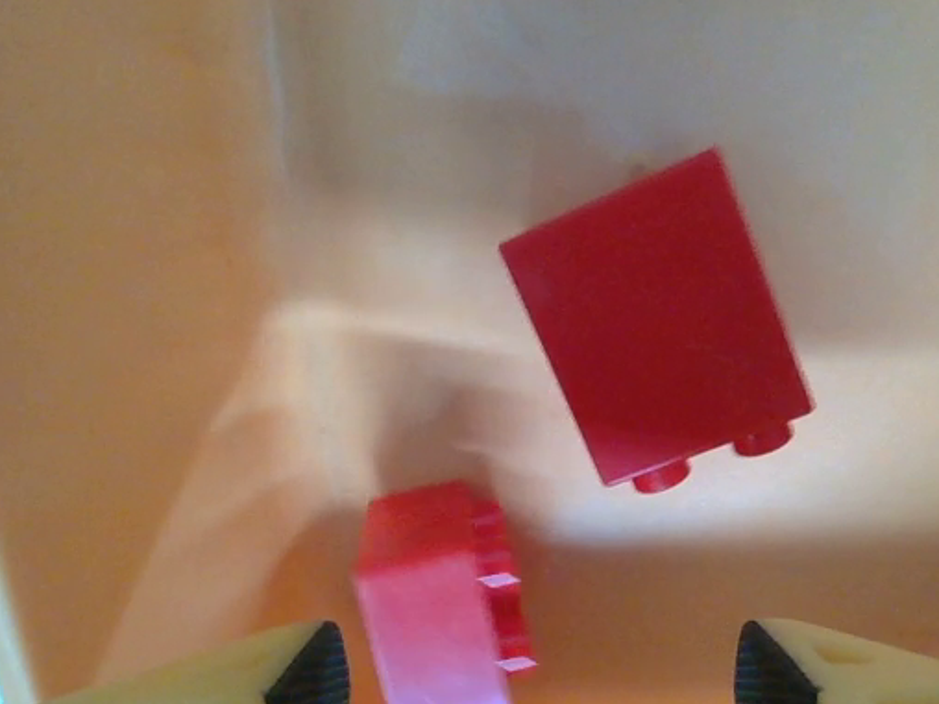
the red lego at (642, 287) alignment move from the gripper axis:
right: 1.3 cm; up: 4.2 cm
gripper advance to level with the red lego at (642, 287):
2.3 cm
